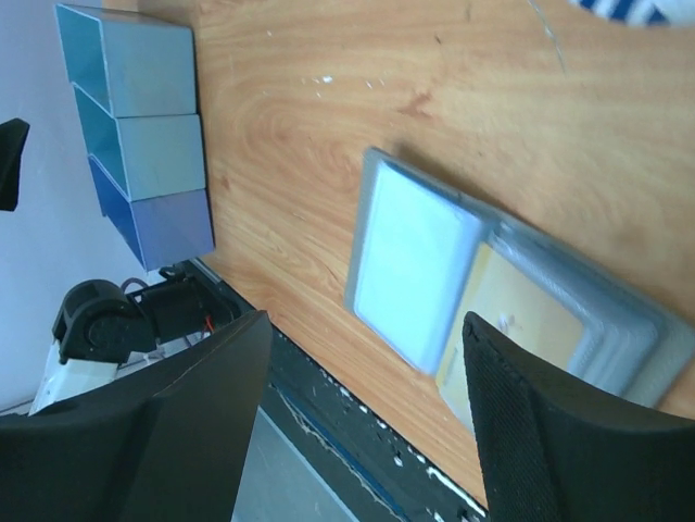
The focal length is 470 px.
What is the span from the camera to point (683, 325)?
14.0cm

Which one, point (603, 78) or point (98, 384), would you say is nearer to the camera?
point (603, 78)

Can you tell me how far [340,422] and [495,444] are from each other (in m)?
0.29

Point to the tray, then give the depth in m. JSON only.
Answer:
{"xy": [141, 141], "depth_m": 0.418}

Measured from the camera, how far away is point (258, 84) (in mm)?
335

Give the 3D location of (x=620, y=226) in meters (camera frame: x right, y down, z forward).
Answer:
(0.092, -0.012, 0.151)

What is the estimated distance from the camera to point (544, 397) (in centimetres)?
7.5

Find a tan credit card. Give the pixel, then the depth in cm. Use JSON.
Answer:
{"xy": [516, 313], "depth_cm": 17.4}

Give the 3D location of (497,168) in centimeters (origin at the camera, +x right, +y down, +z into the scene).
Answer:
(6.1, -3.8, 18.6)

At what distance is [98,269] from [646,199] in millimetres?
813

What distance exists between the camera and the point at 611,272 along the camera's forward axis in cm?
15.8

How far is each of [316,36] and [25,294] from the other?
0.69 metres

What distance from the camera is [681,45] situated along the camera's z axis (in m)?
0.12

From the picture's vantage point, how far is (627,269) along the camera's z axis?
0.15 meters

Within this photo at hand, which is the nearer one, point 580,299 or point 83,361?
point 580,299

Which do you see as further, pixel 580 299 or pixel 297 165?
pixel 297 165

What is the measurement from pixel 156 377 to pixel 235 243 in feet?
1.24

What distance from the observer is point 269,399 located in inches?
19.04

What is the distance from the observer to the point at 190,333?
54.8 centimetres
